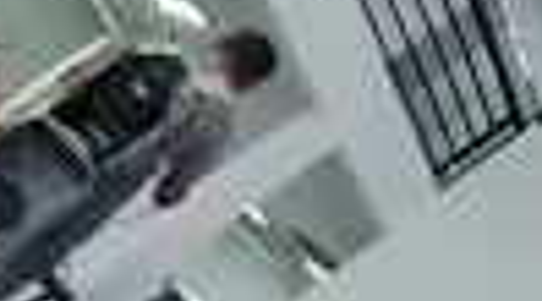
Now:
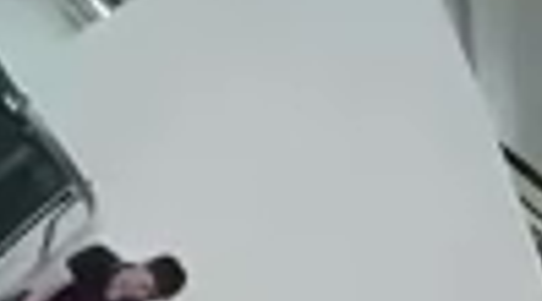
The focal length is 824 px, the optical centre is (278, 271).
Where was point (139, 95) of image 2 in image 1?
out of view
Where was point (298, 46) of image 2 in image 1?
[524, 298]
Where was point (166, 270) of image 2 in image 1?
out of view
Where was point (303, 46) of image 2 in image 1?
[529, 297]
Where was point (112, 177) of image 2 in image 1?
out of view
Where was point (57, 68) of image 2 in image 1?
out of view
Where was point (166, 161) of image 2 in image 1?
out of view
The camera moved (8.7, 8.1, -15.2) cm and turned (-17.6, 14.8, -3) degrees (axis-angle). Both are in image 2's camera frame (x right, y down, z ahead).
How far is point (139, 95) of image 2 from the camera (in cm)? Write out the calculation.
In image 1: out of view, so can't triangulate
Depth by eye ≈ 403.5 cm
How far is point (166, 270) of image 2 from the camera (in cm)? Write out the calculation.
In image 1: out of view, so can't triangulate
Depth by eye ≈ 314.3 cm
